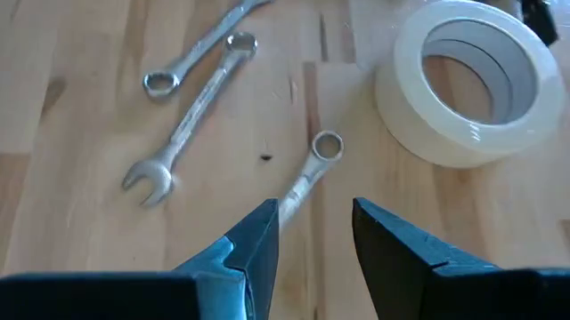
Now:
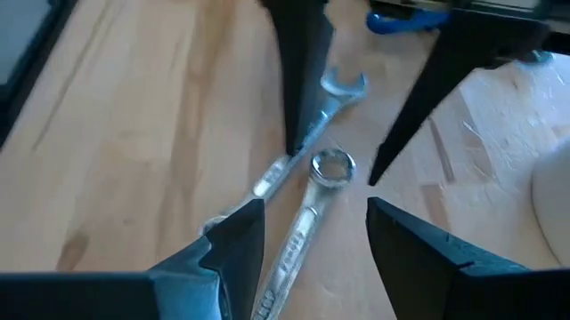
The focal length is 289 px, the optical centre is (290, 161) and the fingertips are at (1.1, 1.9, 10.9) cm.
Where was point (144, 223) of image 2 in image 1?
[106, 75]
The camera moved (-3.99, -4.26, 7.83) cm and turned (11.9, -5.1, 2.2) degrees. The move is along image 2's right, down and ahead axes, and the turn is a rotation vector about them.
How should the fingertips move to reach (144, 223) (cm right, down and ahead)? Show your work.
Same point in image 1: (106, 75)
Lens distortion: small
Without the rotation = (106, 75) rotated by (-11.9, 5.1, -2.2) degrees = (144, 146)
Shift in y = 146 - 223 = -77 px
Pixels from centre = 146 - 161 = -15 px
Depth = (focal length · move down - pixels from centre · move ahead) / shift = (289 · (-4.26) - (-15) · 7.83) / (-77) = (-1231.14 - (-117.45)) / (-77) = -1113.69 / (-77) = 14.5 cm
Right of the camera = (x - centre x) · depth / focal length = (144 - 290) · 14.5 / 289 = -7.3 cm
Down from the camera = (y - centre y) · depth / focal length = (223 - 161) · 14.5 / 289 = 3.1 cm
Offset = (right, down, depth) - fingertips = (-7.3, 3.1, 14.5) - (1.1, 1.9, 10.9) = (-8.4, 1.2, 3.6) cm
Between the fingers? no
